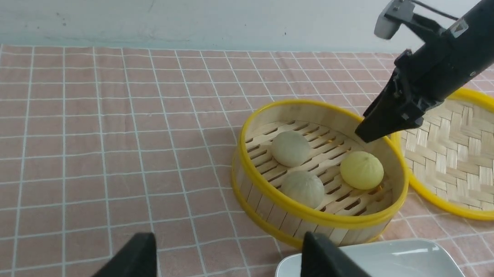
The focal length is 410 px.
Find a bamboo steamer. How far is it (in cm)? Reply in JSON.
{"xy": [291, 220], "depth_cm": 47.8}
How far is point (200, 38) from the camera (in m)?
0.79
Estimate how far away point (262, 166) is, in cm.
55.4
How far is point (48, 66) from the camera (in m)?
0.67
